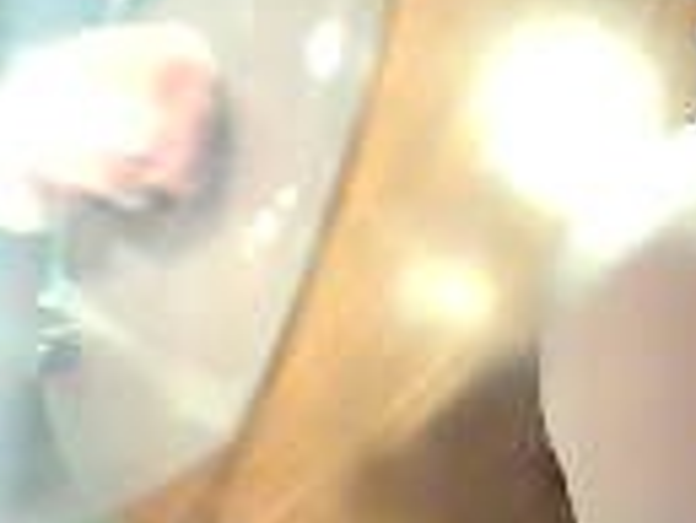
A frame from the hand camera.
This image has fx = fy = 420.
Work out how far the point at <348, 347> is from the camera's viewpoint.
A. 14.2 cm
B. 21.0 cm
B. 21.0 cm
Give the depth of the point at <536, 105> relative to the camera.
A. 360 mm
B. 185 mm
B. 185 mm
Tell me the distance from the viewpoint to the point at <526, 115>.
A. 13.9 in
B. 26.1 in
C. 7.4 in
C. 7.4 in
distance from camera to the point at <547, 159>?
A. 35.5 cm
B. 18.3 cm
B. 18.3 cm
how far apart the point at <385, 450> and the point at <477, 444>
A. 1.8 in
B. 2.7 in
A. 1.8 in
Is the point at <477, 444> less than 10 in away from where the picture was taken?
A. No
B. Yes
B. Yes
